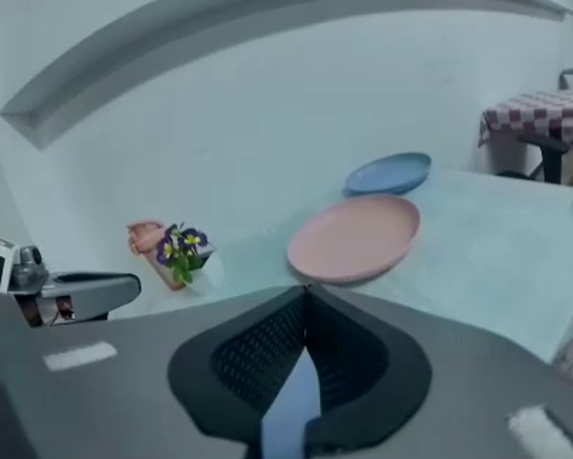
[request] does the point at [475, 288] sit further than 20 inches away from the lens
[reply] No.
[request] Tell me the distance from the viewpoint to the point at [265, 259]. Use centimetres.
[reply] 49.1 centimetres.
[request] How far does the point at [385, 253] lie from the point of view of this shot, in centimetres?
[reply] 32.8 centimetres.
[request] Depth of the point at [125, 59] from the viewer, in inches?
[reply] 18.8 inches.
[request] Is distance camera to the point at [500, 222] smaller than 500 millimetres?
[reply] Yes.
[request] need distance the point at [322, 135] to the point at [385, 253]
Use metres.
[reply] 0.509 metres.
